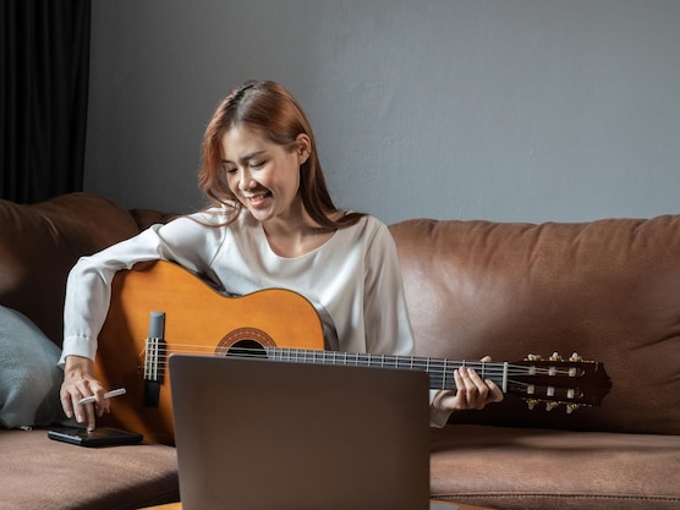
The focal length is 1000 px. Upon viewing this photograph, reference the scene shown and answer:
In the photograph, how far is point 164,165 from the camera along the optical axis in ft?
10.1

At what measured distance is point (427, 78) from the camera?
111 inches

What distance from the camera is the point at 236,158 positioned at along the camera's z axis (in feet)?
6.57

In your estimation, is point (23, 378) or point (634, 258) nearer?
point (23, 378)

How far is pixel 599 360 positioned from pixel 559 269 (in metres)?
0.23

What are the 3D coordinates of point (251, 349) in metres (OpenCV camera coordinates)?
(-0.17, 0.18, 1.91)

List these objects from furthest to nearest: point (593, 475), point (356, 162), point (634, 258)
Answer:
point (356, 162), point (634, 258), point (593, 475)

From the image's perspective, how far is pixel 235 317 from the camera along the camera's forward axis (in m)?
1.96

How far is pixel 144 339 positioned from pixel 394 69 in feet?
3.99

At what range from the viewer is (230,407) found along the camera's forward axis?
116 centimetres

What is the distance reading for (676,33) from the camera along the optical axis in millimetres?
2605

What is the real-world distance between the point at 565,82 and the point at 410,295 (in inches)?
30.8

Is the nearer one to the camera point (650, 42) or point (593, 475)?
point (593, 475)

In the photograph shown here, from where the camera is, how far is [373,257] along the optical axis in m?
2.10

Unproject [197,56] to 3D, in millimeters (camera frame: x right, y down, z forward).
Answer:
(-432, -600, 3036)

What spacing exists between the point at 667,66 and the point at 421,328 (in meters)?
0.98

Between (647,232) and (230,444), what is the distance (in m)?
1.42

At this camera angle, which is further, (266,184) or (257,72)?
(257,72)

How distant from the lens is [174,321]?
200 centimetres

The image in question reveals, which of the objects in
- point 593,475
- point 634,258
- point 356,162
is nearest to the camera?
point 593,475

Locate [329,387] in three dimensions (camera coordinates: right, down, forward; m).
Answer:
(-0.01, 0.15, 1.12)

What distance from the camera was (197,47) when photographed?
9.97 feet

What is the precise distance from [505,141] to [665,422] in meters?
0.92
